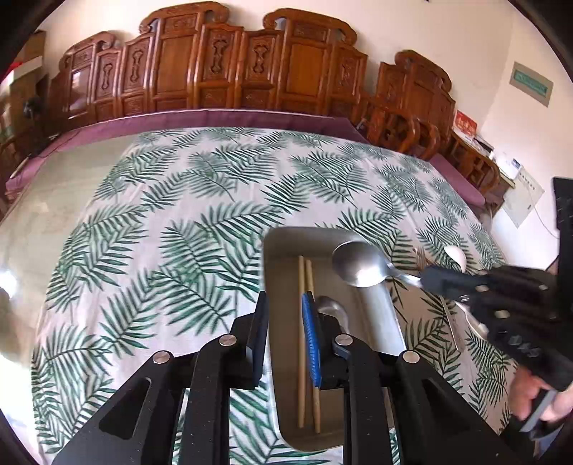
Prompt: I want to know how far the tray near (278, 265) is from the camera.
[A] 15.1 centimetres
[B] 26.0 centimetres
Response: [B]

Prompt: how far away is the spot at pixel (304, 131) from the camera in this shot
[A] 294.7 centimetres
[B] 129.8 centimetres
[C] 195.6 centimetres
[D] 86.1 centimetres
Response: [D]

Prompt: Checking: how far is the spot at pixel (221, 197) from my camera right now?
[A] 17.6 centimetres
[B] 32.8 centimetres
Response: [B]

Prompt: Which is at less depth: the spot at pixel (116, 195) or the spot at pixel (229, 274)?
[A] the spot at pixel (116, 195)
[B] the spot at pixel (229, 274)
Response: [B]

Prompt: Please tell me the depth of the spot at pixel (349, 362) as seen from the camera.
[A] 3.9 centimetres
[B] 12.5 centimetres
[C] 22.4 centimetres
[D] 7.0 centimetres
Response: [D]

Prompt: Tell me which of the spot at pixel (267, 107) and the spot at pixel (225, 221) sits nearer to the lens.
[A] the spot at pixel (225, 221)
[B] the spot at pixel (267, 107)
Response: [A]

